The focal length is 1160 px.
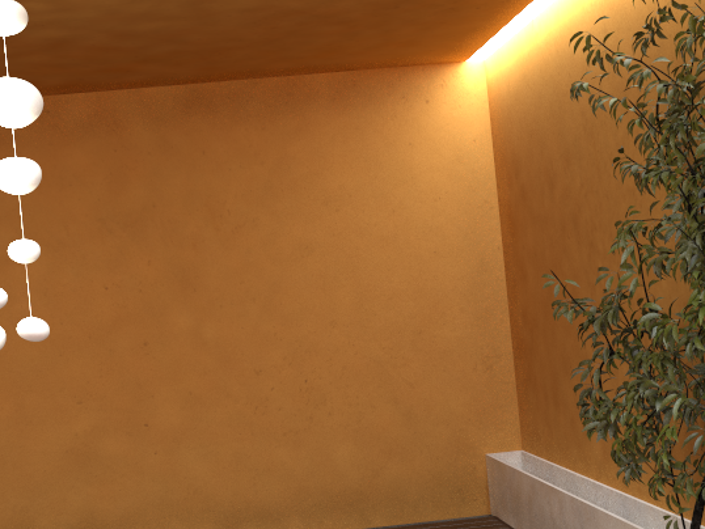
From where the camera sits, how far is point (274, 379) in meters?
7.54

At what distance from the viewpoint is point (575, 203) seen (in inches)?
248

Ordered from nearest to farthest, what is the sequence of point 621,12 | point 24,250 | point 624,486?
point 24,250 < point 621,12 < point 624,486

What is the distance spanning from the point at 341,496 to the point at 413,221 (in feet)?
6.13

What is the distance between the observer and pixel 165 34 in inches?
242

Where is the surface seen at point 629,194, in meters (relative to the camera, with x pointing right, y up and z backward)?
(1.30, 0.33, -5.56)

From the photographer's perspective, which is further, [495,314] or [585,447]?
[495,314]

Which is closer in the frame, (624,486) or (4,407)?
(624,486)

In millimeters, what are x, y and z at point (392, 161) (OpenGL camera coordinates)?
(259, 676, -7708)

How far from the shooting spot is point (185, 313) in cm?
748

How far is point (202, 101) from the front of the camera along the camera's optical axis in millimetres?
7547

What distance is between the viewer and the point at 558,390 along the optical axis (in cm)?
688

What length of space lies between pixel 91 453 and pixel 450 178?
2.96 metres

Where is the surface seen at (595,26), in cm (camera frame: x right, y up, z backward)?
(118, 116, -580)

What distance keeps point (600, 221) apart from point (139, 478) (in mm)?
3385

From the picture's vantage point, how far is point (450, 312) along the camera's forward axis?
25.3 feet

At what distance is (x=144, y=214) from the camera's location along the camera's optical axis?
24.5 ft

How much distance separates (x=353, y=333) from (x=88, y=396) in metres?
1.77

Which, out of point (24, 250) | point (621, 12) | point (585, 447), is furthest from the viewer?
point (585, 447)

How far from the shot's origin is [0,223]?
7.33 meters

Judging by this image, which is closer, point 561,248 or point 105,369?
point 561,248

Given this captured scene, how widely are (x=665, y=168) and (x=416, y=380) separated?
323 centimetres

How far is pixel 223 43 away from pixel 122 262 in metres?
1.71
